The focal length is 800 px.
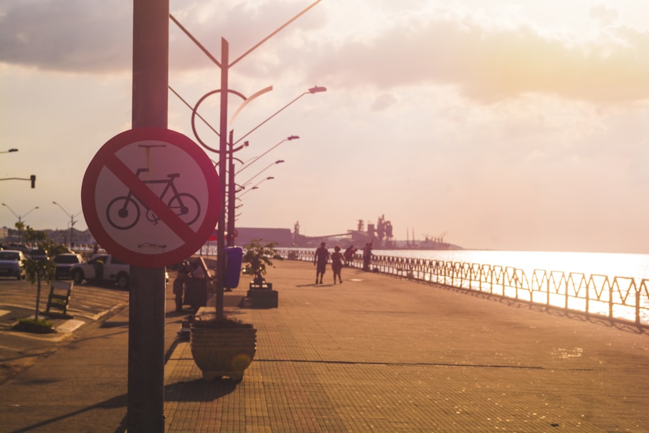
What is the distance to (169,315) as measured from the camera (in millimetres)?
21844

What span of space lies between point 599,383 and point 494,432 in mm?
3820

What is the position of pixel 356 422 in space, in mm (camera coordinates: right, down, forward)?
(316, 2032, 7910)

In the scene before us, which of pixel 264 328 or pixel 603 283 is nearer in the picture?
pixel 264 328

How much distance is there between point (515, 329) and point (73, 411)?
11.9 metres

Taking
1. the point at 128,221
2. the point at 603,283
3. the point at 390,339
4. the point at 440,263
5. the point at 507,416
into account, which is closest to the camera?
the point at 128,221

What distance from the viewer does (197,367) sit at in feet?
36.4

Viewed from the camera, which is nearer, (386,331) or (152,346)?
(152,346)

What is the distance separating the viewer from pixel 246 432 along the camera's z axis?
24.0 ft

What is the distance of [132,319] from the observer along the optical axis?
4074 mm

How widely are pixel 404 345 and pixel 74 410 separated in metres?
6.84

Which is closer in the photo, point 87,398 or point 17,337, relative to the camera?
point 87,398

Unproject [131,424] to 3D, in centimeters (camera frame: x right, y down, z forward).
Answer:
(-97, 105, 404)

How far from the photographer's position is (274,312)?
20.6 metres

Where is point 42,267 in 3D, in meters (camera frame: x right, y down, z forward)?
(-6.55, 1.19, 18.67)

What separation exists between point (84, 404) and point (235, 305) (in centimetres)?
1368

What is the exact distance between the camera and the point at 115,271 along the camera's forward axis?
36125mm

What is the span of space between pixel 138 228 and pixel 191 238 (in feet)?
0.87

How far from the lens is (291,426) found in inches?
300

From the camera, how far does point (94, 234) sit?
4016 millimetres

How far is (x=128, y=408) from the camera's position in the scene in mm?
4062

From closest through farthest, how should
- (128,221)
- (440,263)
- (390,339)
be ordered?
(128,221) → (390,339) → (440,263)

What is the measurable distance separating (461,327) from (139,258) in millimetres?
15151
